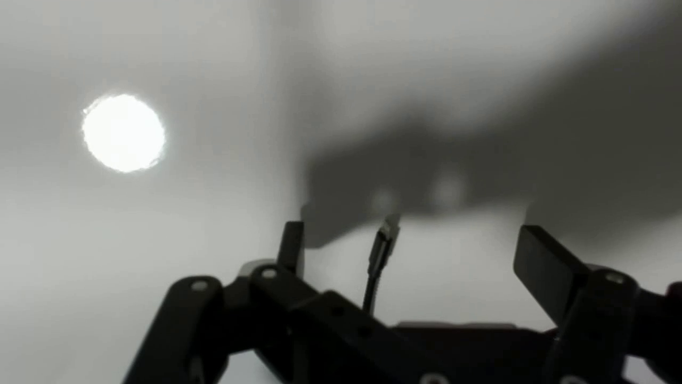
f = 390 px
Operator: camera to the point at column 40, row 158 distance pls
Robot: Approximately 0.149m.
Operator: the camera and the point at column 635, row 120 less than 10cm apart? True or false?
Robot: False
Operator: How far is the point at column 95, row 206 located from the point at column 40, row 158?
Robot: They're about 0.026m apart.
